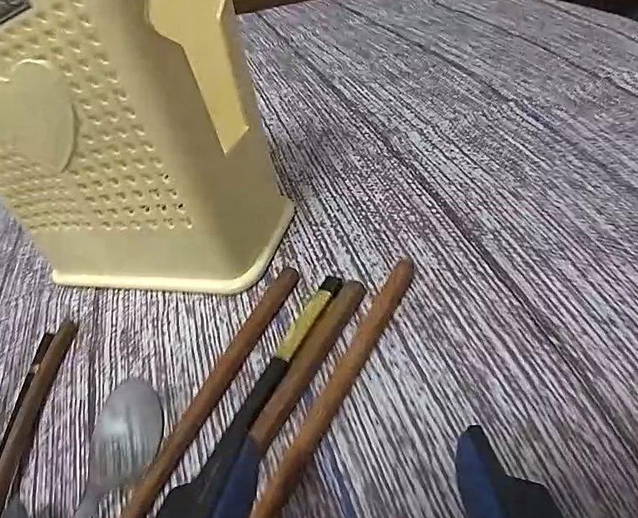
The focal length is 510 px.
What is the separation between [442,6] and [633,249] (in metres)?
0.37

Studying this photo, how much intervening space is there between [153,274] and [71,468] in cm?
9.3

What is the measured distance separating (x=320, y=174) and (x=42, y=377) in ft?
0.55

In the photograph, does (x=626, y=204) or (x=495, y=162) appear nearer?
(x=626, y=204)

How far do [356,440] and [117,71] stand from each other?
13.7cm

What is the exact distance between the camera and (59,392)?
0.19 meters

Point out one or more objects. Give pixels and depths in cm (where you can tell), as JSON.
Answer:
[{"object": "yellow band", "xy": [289, 354]}, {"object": "outermost brown chopstick", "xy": [334, 392], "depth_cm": 15.9}, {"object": "metal spoon", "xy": [122, 429], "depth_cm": 15.5}]

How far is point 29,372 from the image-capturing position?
197 mm

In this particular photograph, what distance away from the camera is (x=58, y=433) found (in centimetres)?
17.7

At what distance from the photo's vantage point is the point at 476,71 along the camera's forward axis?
319mm

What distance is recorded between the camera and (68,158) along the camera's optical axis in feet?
0.59

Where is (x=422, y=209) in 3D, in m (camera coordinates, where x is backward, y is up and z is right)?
(-0.221, 0.022, 0.045)

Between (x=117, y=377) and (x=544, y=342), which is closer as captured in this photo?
(x=544, y=342)

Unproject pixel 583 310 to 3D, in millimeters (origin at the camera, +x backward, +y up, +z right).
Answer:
(-160, -16, 91)

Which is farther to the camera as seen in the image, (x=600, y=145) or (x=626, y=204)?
(x=600, y=145)

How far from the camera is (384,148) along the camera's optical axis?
266 mm

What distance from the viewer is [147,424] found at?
0.507 ft

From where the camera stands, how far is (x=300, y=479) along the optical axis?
142 millimetres
